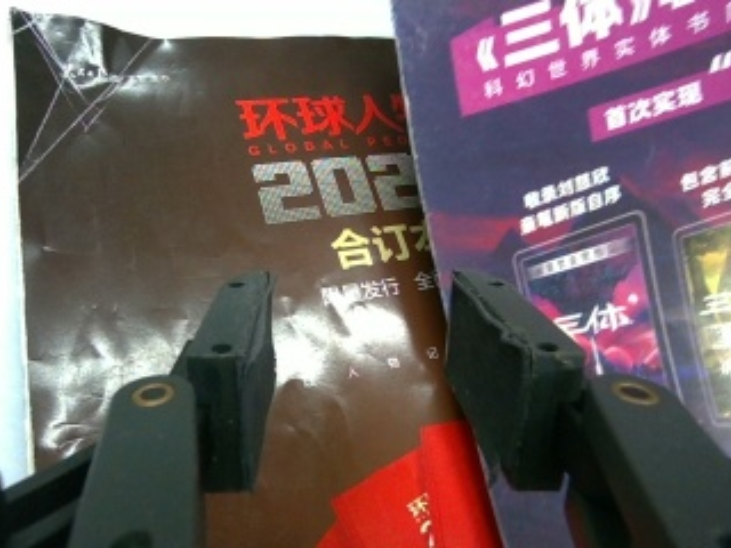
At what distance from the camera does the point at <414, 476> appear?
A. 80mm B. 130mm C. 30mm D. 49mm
B
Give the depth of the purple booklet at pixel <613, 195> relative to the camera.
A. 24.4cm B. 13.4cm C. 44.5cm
B
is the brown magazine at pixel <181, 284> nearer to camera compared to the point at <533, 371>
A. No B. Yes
A
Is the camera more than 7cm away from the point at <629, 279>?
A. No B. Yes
B
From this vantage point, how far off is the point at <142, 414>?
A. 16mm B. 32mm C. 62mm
C
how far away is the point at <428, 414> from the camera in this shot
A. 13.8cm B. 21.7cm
A
